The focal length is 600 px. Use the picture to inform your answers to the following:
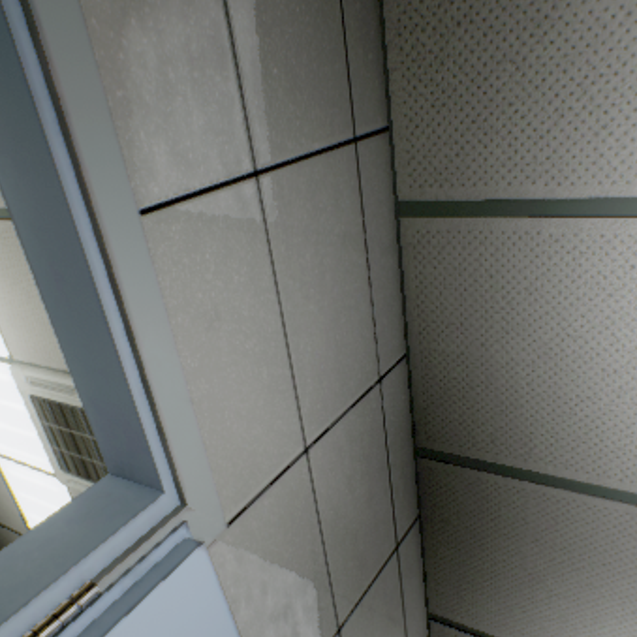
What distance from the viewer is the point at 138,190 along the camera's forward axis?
1241 millimetres

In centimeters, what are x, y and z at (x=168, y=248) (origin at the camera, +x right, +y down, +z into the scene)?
(-32, -14, 131)

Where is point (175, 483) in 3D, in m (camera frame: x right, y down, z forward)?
(-0.33, 0.39, 1.36)

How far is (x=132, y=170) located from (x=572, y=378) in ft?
5.00

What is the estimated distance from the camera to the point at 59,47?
1063 mm

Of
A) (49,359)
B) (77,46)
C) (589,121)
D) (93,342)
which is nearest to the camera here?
(77,46)

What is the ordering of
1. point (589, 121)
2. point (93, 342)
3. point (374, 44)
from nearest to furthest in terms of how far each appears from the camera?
point (93, 342) → point (589, 121) → point (374, 44)

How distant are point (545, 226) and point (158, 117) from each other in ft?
3.90

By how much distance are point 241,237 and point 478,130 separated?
0.86 m

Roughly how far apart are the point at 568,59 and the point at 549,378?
959 millimetres

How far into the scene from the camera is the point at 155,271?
1252 mm

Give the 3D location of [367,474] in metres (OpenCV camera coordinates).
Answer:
(0.18, 0.59, 2.18)

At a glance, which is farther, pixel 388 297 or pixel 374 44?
pixel 388 297

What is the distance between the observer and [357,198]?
6.39 ft

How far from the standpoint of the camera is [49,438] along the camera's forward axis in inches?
164

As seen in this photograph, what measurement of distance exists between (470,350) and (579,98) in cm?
85

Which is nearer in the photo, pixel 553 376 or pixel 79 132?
pixel 79 132

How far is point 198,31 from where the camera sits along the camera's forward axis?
53.3 inches

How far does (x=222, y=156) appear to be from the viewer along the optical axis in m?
1.44

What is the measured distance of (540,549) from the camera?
7.63ft

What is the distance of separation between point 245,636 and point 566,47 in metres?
1.84

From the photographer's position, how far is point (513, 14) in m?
1.75

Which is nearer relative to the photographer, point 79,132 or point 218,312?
point 79,132
